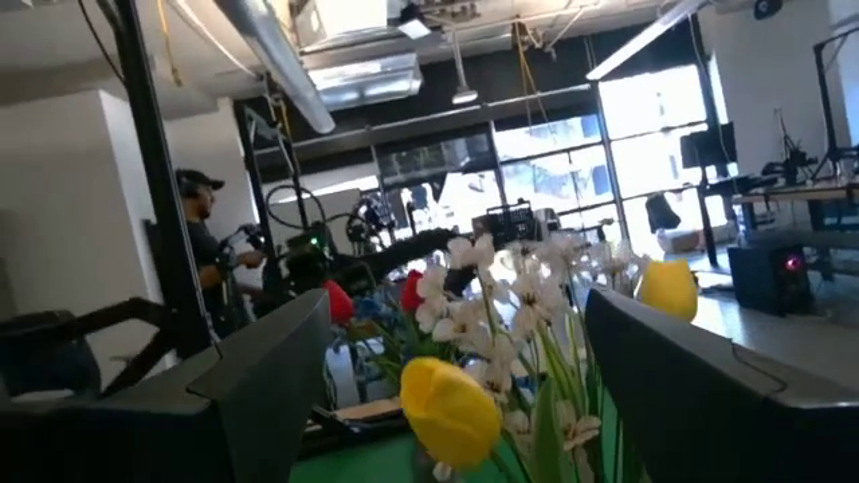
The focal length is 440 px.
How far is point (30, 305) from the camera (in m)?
3.732
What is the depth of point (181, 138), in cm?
467.9
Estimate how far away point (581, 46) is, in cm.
501.0
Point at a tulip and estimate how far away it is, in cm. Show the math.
Pixel: (451, 413)
Opposite edges: (404, 370), (489, 454)
Apparent span = √((489 - 404)² + (454 - 370)²) = 120 px
Real span ≈ 4.6 cm
Distance = focal length · real span / apparent span = 440 · 4.6 / 120 = 16.9 cm
